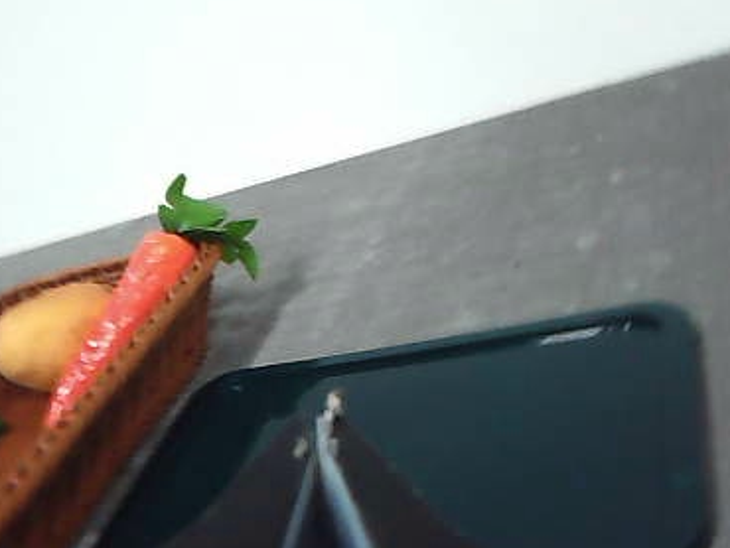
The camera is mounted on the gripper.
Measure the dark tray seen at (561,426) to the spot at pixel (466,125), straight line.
Looks like 43.3 cm.
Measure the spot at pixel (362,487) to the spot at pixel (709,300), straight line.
Looks like 34.5 cm.
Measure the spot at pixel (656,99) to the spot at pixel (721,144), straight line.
Looks like 10.9 cm.
